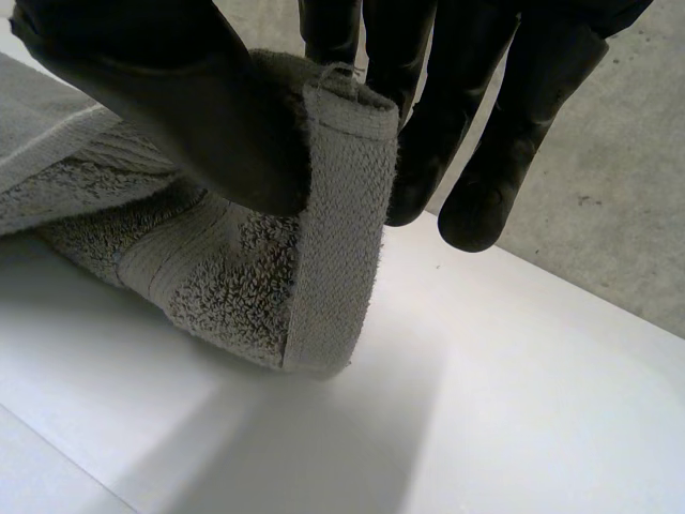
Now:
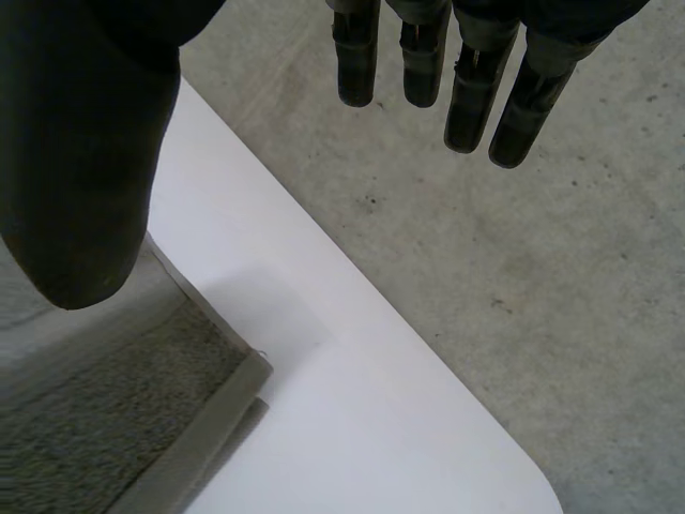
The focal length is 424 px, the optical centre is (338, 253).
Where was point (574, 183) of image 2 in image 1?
[615, 61]
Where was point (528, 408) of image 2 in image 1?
[654, 288]
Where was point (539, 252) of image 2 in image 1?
[607, 136]
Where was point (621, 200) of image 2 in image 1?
[670, 56]
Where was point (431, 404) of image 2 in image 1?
[557, 300]
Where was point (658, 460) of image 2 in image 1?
out of view
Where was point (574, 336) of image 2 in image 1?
[674, 202]
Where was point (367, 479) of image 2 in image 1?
[524, 345]
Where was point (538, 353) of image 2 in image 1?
[644, 231]
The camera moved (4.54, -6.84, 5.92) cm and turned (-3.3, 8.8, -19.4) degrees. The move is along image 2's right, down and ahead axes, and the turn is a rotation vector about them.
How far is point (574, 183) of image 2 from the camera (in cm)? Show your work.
Match in image 1: (615, 61)
Lens distortion: small
Corrected for the turn = (615, 61) rotated by (3.3, -8.8, 19.4) degrees = (582, 137)
Parallax in y = 137 − 183 = -46 px
Pixels from centre = 137 − 253 = -116 px
Depth = (focal length × move down − pixels from centre × move ahead) / parallax = (424 × (-6.84) − (-116) × 5.92) / (-46) = (-2900.16 − (-686.72)) / (-46) = -2213.44 / (-46) = 48.1 cm
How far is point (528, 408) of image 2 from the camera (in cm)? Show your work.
Match in image 1: (654, 288)
Lens distortion: small
Corrected for the turn = (654, 288) rotated by (3.3, -8.8, 19.4) degrees = (539, 344)
Parallax in y = 344 − 408 = -64 px
Pixels from centre = 344 − 253 = 91 px
Depth = (focal length × move down − pixels from centre × move ahead) / parallax = (424 × (-6.84) − 91 × 5.92) / (-64) = (-2900.16 − 538.72) / (-64) = -3438.88 / (-64) = 53.7 cm
